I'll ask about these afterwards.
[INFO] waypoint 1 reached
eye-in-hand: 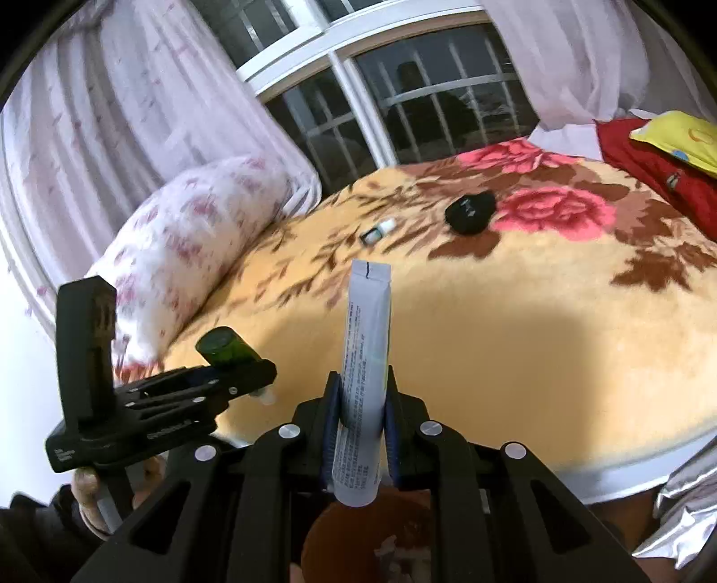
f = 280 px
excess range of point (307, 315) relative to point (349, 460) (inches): 8.7
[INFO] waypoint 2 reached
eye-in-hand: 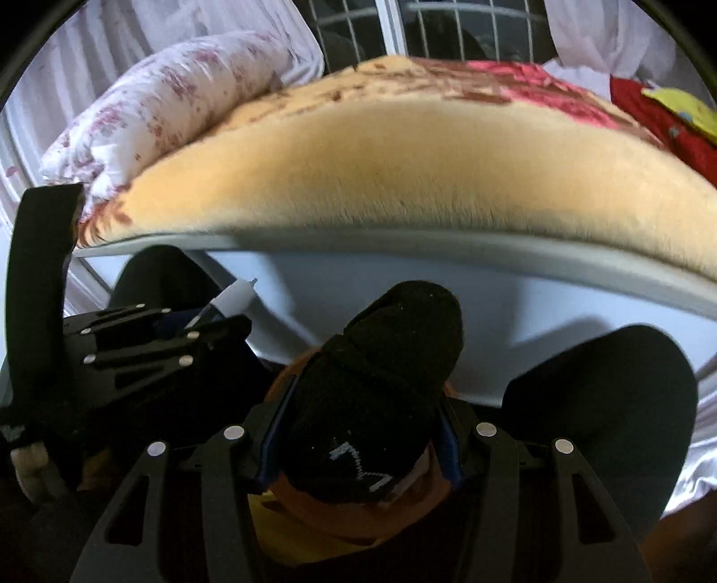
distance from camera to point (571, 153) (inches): 4.1
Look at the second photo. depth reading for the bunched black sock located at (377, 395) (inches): 3.2
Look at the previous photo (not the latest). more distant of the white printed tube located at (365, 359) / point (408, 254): point (408, 254)
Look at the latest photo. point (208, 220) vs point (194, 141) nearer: point (208, 220)
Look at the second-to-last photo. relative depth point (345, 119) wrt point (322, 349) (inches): 18.4
